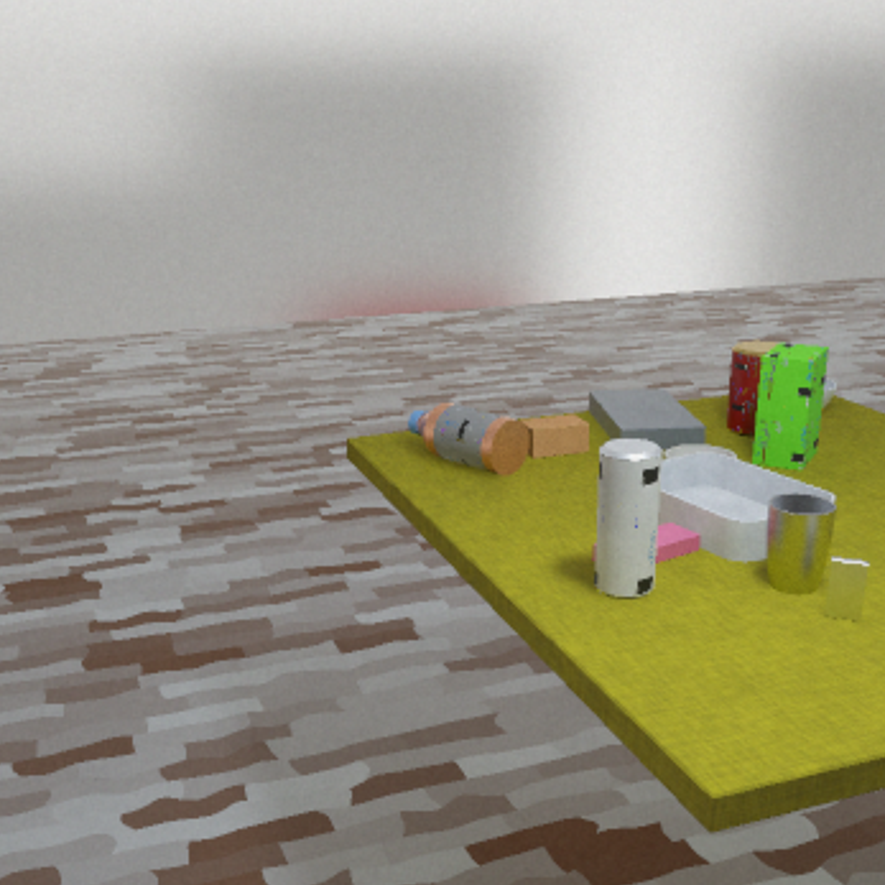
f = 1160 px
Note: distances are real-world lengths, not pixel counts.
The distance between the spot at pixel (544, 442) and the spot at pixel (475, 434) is 11 centimeters.
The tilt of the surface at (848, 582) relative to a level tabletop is 90 degrees.
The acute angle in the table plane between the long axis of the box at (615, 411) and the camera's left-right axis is 85 degrees.
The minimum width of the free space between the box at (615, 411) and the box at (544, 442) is 4 centimeters.
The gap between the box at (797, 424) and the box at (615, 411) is 7 centimeters.
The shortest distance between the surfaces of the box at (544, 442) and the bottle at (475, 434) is 3 centimeters.
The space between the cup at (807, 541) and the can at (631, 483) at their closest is 10 centimeters.
